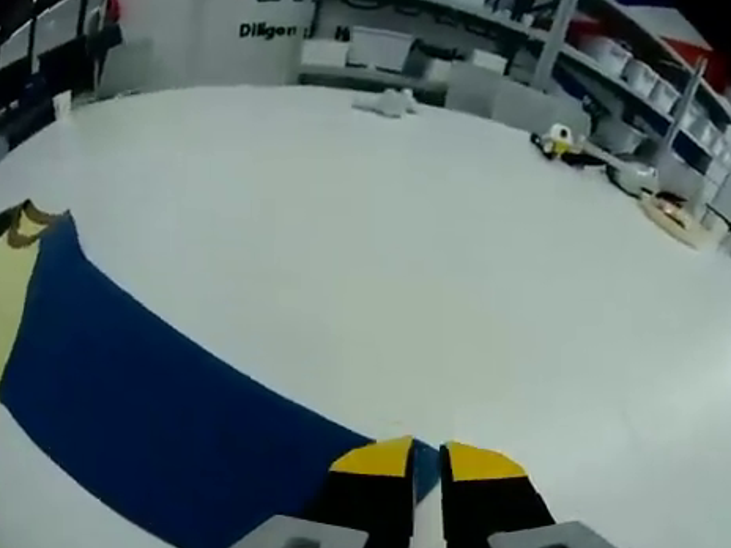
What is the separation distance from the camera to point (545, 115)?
97.2cm

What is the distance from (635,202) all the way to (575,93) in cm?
238.9

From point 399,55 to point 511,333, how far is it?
7.180 feet

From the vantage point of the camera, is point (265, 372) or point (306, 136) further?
point (306, 136)

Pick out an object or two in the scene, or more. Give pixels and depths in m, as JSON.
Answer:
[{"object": "large round white table", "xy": [418, 273], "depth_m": 0.276}]

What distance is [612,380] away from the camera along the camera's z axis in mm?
207

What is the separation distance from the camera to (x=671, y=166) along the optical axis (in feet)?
6.76

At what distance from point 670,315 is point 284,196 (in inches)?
19.42

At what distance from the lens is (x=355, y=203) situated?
350 millimetres

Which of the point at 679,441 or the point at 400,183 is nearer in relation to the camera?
the point at 679,441

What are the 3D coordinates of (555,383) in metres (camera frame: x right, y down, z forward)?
(0.135, 0.079, 0.203)

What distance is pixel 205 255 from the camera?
0.26m

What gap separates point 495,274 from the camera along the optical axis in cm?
29.2

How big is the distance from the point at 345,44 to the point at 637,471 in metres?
2.10

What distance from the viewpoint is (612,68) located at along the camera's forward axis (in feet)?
5.20

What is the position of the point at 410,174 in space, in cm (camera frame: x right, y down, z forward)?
(5.8, -13.6, 43.7)

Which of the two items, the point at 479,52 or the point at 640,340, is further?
the point at 479,52

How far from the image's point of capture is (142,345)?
7.17 inches
